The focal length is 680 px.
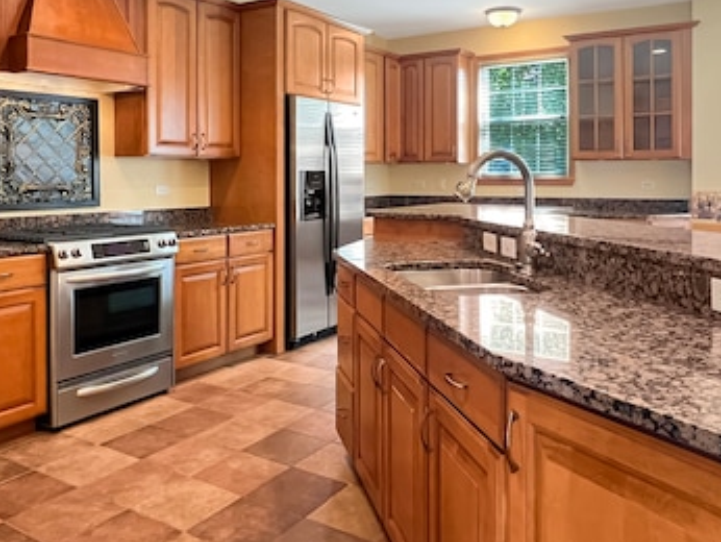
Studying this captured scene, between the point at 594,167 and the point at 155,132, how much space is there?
146 inches

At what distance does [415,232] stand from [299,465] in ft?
4.16

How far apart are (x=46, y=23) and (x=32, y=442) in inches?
81.5

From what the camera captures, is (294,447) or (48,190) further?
(48,190)

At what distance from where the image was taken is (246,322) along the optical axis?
455 centimetres

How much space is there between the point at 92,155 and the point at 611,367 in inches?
148

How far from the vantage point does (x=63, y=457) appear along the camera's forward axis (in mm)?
3138

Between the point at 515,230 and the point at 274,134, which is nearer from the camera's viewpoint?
the point at 515,230

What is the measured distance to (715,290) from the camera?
60.5 inches

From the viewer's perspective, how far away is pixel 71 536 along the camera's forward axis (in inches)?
96.5

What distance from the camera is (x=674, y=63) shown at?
5.24m

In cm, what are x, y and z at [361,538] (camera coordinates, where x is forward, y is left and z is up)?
(241, -1, -91)

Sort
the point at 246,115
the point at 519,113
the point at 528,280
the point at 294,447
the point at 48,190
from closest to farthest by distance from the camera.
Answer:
1. the point at 528,280
2. the point at 294,447
3. the point at 48,190
4. the point at 246,115
5. the point at 519,113

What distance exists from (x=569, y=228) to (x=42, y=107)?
3.03 m

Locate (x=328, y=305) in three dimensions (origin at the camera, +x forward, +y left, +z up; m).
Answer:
(5.13, 0.24, -0.25)

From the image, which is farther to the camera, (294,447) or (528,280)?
(294,447)

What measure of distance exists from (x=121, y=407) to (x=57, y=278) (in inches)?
33.2

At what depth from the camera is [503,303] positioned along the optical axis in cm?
183

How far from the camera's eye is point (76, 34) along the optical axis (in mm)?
3575

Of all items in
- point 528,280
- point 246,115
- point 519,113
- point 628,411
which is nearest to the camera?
point 628,411

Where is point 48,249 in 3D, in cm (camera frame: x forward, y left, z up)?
(329, 149, 11)

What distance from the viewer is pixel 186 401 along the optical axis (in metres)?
3.88

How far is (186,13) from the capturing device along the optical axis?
427 cm
